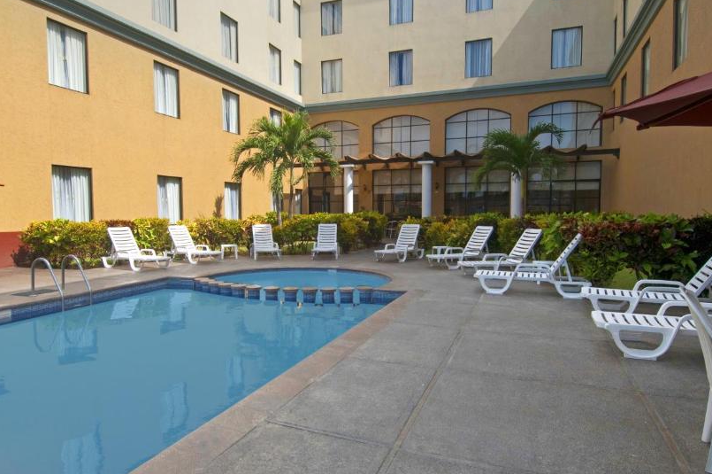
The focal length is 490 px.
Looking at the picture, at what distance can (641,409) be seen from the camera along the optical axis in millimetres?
3472

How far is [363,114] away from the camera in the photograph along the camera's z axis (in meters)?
23.6

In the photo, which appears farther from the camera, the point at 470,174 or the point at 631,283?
the point at 470,174

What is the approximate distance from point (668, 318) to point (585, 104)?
1845 cm

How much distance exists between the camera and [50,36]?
11582 mm

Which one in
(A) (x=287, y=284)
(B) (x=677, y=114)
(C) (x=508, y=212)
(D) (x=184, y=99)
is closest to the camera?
(B) (x=677, y=114)

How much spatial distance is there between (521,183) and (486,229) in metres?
7.15

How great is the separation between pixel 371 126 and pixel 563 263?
16.7 metres

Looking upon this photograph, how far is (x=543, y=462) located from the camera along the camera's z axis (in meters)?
2.76

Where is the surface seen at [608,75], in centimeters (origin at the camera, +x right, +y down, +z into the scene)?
(988, -633, 1982)

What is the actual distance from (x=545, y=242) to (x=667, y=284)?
2622 millimetres

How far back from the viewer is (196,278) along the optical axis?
9989mm

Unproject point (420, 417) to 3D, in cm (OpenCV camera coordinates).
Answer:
(43, 121, 333)

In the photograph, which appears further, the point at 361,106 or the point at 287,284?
the point at 361,106

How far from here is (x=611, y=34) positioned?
65.2 ft

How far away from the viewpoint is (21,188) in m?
10.9

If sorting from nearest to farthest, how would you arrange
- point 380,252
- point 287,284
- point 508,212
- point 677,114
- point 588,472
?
point 588,472
point 677,114
point 287,284
point 380,252
point 508,212

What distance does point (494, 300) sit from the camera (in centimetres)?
738

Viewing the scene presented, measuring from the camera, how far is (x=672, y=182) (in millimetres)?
11028

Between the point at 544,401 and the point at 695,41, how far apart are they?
913 centimetres

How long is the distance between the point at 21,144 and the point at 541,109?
18.9 m

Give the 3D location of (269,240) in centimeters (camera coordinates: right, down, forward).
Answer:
(-257, 10, 1449)

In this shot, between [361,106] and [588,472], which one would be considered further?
[361,106]
